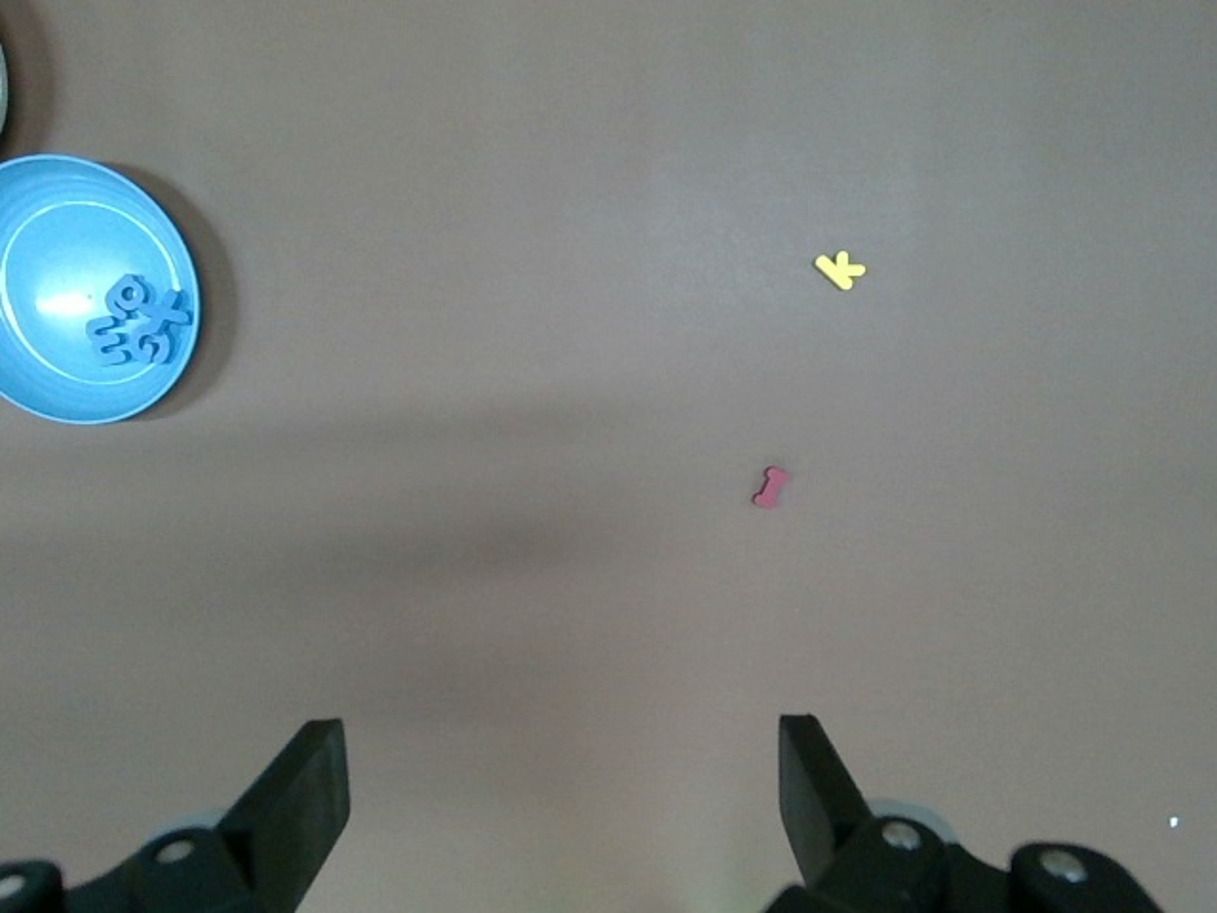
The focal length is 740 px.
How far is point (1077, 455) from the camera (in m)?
0.58
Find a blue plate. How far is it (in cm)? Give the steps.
Pixel: (99, 284)
Edge pixels: (99, 166), (99, 421)
Size in the image = 421 - 166 = 255 px
Real size ≈ 19.0 cm
Distance from the camera = focal length * real size / size in the image = 740 * 19.0 / 255 = 55.1 cm
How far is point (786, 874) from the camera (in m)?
0.66
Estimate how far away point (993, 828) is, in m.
0.64
